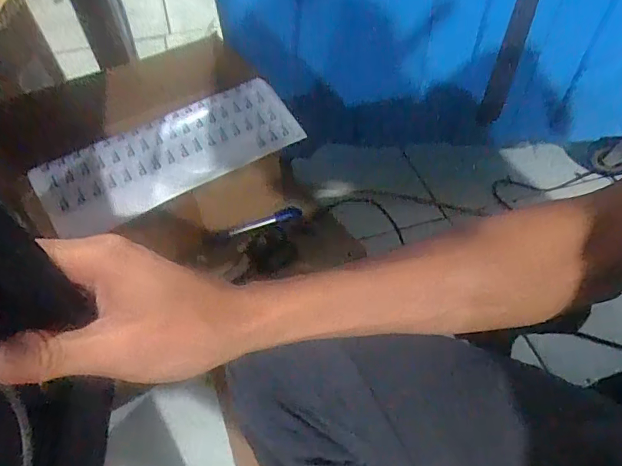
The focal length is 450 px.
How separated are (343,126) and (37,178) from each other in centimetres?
39.3

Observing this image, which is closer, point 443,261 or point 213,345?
point 213,345

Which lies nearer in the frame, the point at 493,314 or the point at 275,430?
the point at 493,314

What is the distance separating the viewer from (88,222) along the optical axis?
1.339 ft

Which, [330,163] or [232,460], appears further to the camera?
[330,163]

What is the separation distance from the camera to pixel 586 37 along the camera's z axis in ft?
1.836

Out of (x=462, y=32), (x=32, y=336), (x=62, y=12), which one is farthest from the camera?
(x=62, y=12)

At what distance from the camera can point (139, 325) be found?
8.27 inches

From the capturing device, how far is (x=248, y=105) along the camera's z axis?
49.2 cm

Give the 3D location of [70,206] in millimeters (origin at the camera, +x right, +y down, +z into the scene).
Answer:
(-219, -24, 410)

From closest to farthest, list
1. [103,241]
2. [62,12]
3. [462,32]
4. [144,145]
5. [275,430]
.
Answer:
[103,241] < [275,430] < [144,145] < [462,32] < [62,12]

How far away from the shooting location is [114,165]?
0.432m

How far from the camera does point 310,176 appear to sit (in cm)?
77.0

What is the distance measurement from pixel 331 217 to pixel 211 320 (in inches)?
16.06

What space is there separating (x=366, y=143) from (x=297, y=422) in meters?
0.454

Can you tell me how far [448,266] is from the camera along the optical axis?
0.276 meters

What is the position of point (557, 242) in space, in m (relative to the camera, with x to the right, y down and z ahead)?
(0.157, 0.006, 0.286)

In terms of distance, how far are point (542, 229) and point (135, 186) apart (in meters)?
0.344

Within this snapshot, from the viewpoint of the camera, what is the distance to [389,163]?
0.738m

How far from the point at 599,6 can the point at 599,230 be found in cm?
39.7

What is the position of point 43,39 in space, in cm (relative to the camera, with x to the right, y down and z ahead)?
(-38.1, -27.6, 64.2)

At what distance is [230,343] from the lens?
23.3cm

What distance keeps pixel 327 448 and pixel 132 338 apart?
0.660 ft
